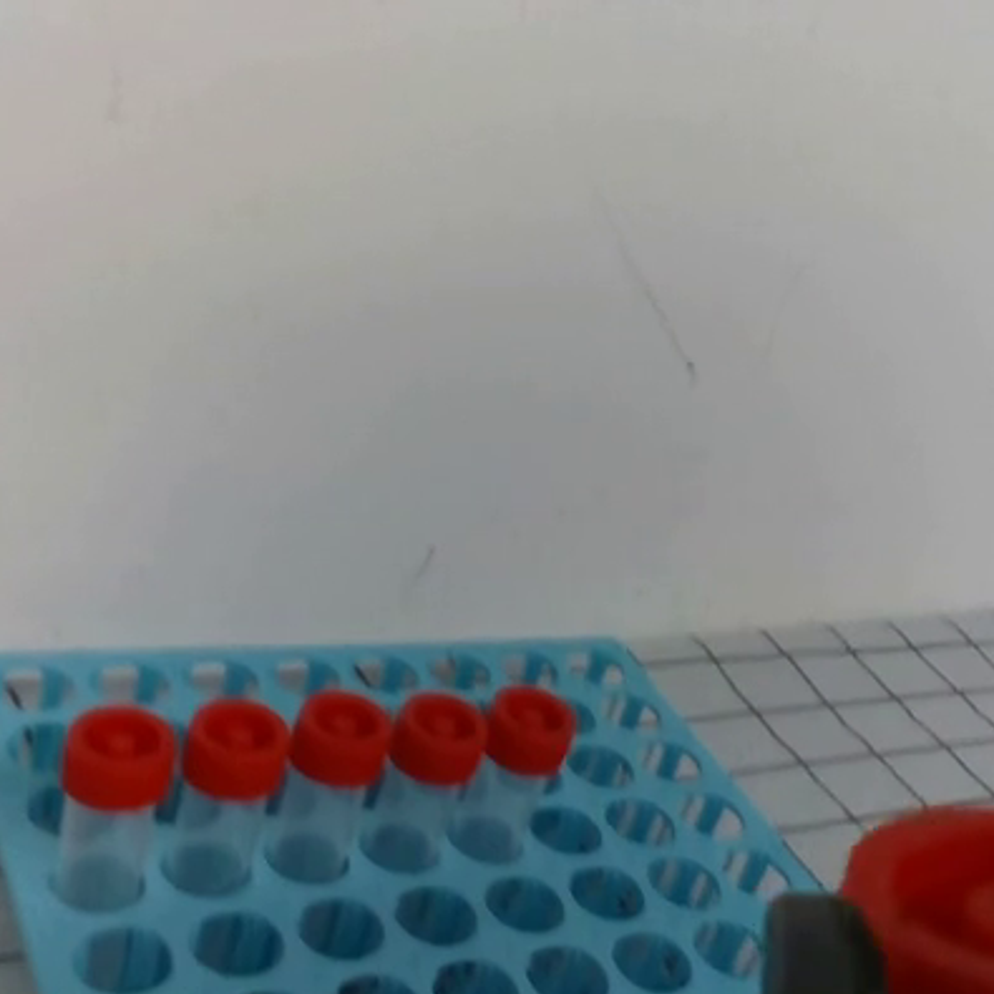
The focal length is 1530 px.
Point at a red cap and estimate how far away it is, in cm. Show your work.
Position in the image: (119, 756)
Opposite edges: (63, 751), (173, 765)
Span in the image = √((173 − 63)² + (765 − 751)²) = 111 px
Real span ≈ 3.0 cm
Depth = focal length × real span / span in the image = 1530 × 3.0 / 111 = 41.4 cm
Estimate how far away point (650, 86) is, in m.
0.59
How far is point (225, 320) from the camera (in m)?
0.56
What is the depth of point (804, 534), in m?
0.78
